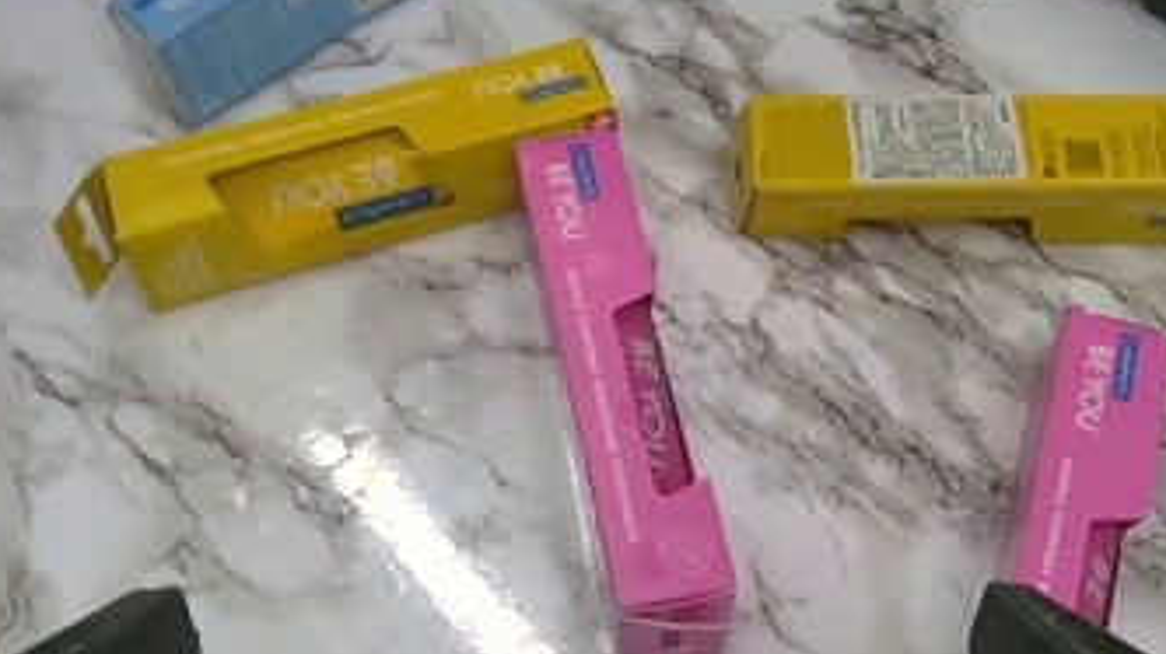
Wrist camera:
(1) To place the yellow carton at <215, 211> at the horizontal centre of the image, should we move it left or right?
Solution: right
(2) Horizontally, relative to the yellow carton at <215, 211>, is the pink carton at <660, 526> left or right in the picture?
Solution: right
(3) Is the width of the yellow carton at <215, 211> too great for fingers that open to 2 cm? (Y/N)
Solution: Y.
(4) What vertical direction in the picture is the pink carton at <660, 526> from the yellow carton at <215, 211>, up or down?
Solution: down
